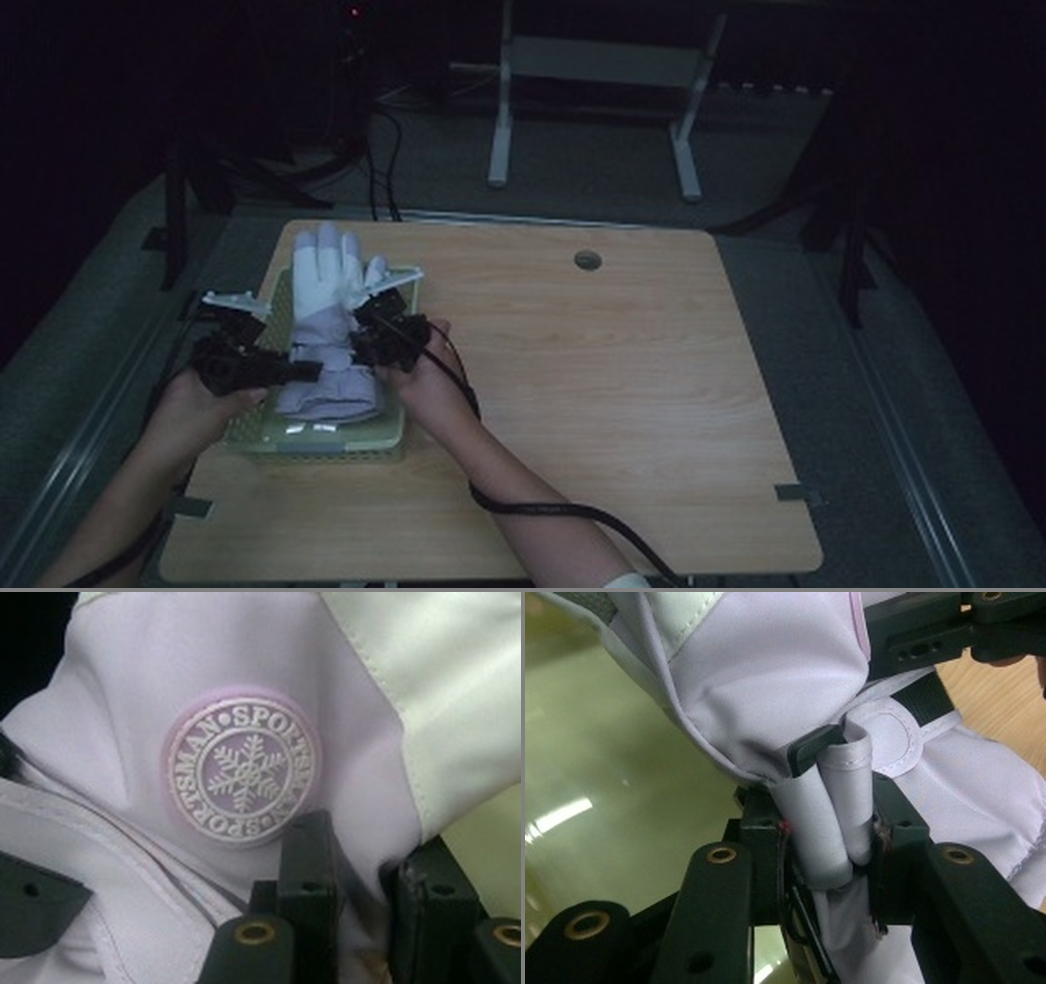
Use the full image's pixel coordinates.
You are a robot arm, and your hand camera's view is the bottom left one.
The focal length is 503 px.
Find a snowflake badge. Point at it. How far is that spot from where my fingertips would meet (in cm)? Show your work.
Where the fingertips would meet: at (345, 862), depth ≈ 11.2 cm
Snowflake badge: at (245, 771), depth ≈ 8.9 cm
Ahead = object depth - fingertip depth = 8.9 - 11.2 = -2.3 cm
Right of the fingertips ≈ -2.0 cm
Down from the fingertips ≈ -1.8 cm
Distance = √(ahead² + right² + down²) = √((-2.3)² + (-2.0)² + (-1.8)²) = 3.5 cm
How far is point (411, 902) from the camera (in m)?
0.08
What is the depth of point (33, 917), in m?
0.09
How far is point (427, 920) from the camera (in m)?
0.08
